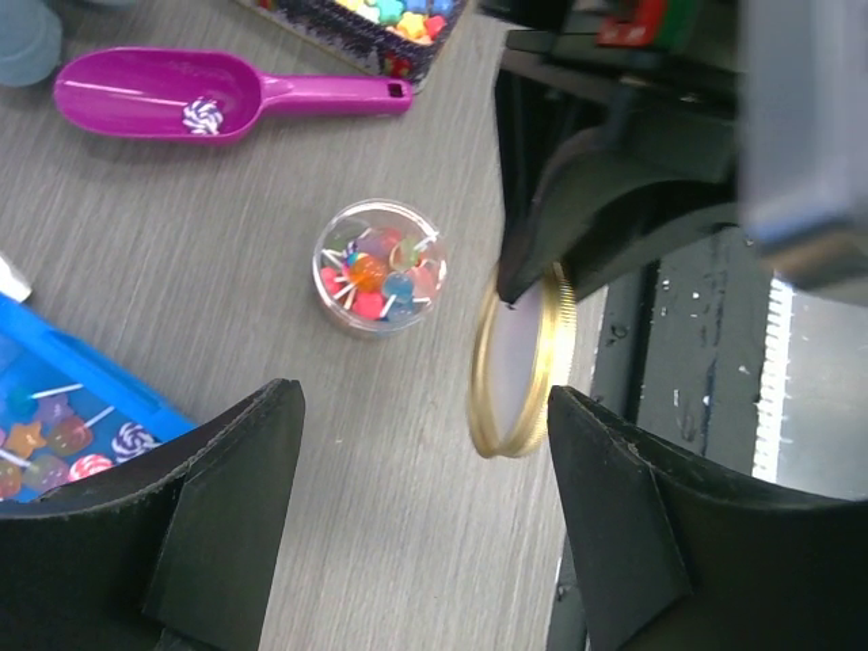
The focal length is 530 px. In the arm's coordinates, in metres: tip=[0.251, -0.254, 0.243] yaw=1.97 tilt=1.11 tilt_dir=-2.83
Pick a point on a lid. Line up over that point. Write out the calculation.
Lid: at (525, 339)
Spot straight below the gripper: (369, 426)
Error right in the image ~ 0.039 m
Error up in the image ~ 0.021 m
Image right, in the arm's axes = (cos(yaw), sin(yaw)) = (cos(1.97), sin(1.97)) = (-0.389, 0.921)
Image up, in the arm's axes = (-sin(yaw), cos(yaw)) = (-0.921, -0.389)
Move = error right * image right + error up * image up = 0.039 * (-0.389, 0.921) + 0.021 * (-0.921, -0.389) = (-0.035, 0.028) m
Goal = tip + move = (0.251, -0.254) + (-0.035, 0.028) = (0.216, -0.226) m
Length of the move = sqrt((-0.035)**2 + 0.028**2) = 0.045 m
Lined up already (within 0.02 m)? 0.045 >= 0.02, so no
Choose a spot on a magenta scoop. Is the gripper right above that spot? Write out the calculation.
Magenta scoop: at (145, 94)
Spot straight below the gripper: (369, 426)
Error right in the image ~ -0.155 m
Error up in the image ~ 0.214 m
Image right, in the arm's axes = (cos(yaw), sin(yaw)) = (cos(1.97), sin(1.97)) = (-0.389, 0.921)
Image up, in the arm's axes = (-sin(yaw), cos(yaw)) = (-0.921, -0.389)
Move = error right * image right + error up * image up = -0.155 * (-0.389, 0.921) + 0.214 * (-0.921, -0.389) = (-0.137, -0.226) m
Goal = tip + move = (0.251, -0.254) + (-0.137, -0.226) = (0.114, -0.480) m
Length of the move = sqrt((-0.137)**2 + (-0.226)**2) = 0.264 m
Lined up (within 0.02 m)? 0.264 >= 0.02, so no
